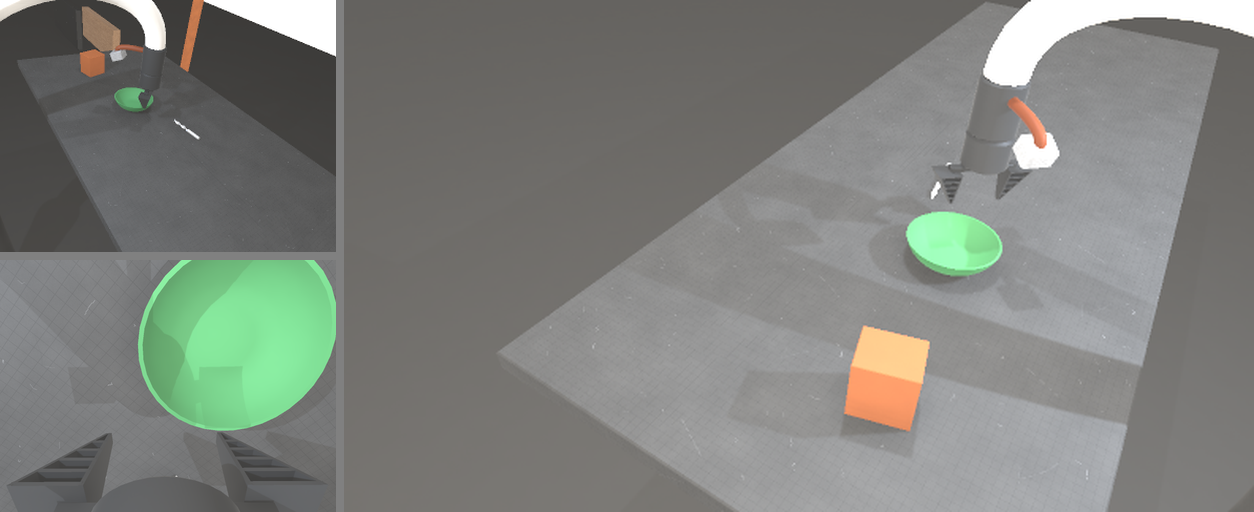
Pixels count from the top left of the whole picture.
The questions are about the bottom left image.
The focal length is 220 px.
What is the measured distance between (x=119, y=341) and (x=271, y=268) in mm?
115

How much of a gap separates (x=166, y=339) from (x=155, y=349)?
0.013 metres

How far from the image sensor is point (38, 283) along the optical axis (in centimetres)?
15.5

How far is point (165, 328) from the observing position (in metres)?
0.160

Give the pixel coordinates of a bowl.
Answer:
[236,339]

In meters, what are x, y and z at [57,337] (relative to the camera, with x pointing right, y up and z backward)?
(-0.088, 0.038, -0.172)

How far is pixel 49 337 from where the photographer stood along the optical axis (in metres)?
0.171

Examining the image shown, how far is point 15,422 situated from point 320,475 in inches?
12.26

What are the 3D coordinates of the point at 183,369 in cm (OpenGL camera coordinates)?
(1.2, 1.3, -17.9)

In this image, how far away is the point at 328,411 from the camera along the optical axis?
207mm

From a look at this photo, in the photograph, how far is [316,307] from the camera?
0.144 metres

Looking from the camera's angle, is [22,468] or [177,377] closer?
[177,377]

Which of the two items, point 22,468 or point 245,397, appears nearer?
point 245,397

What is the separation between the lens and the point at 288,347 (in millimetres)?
167

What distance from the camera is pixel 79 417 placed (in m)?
0.202

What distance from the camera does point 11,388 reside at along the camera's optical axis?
0.617 ft

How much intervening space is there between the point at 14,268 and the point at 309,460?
30.8 cm
